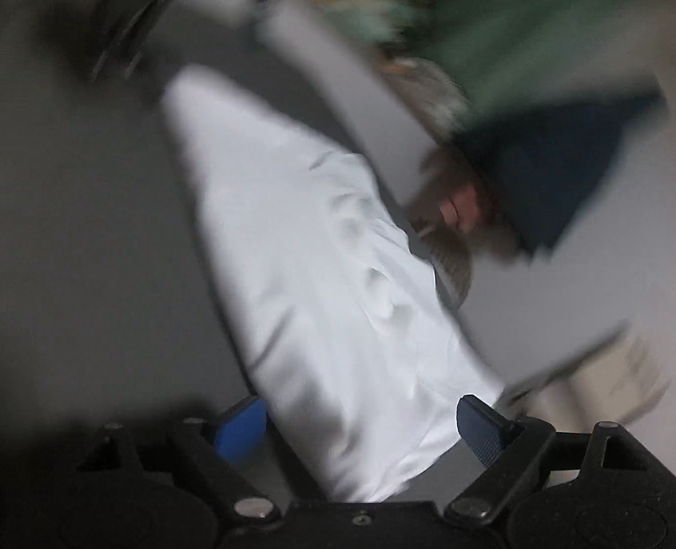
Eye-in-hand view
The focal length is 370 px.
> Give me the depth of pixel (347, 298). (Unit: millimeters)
about 297 millimeters
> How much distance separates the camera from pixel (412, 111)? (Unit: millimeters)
about 1093 millimeters
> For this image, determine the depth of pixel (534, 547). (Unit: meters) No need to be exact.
about 0.04 meters
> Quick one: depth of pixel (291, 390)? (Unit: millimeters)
about 196 millimeters
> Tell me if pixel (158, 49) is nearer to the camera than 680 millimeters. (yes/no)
yes
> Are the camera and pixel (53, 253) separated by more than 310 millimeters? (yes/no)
no
